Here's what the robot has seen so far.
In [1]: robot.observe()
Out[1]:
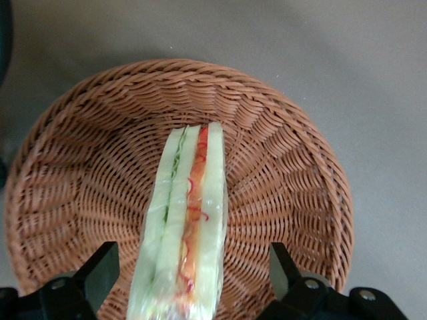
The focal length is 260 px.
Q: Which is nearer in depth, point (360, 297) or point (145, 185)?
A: point (360, 297)
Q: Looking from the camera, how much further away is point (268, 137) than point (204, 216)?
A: around 0.060 m
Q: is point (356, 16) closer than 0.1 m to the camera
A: no
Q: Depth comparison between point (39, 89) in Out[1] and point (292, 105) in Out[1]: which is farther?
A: point (39, 89) in Out[1]
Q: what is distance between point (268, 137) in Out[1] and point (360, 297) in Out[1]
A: around 0.151 m
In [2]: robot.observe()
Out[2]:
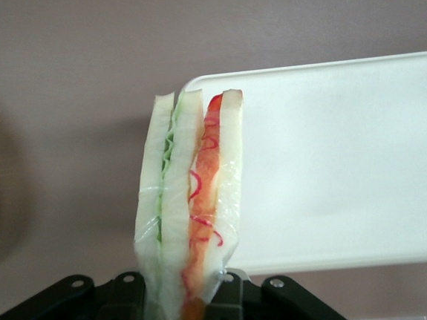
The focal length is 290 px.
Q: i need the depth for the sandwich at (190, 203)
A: around 0.117 m
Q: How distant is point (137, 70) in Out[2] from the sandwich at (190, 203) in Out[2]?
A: around 0.259 m
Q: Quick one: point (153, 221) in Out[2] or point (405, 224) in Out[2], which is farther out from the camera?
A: point (405, 224) in Out[2]
